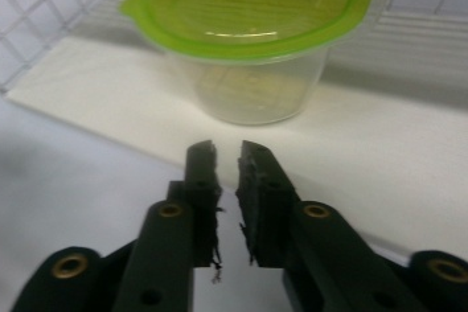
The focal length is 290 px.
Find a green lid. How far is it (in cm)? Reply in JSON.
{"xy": [195, 21], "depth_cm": 13.0}
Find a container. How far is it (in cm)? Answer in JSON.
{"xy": [222, 57], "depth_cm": 10.7}
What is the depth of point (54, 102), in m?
0.204
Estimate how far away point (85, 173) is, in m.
0.182
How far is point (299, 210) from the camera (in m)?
0.074
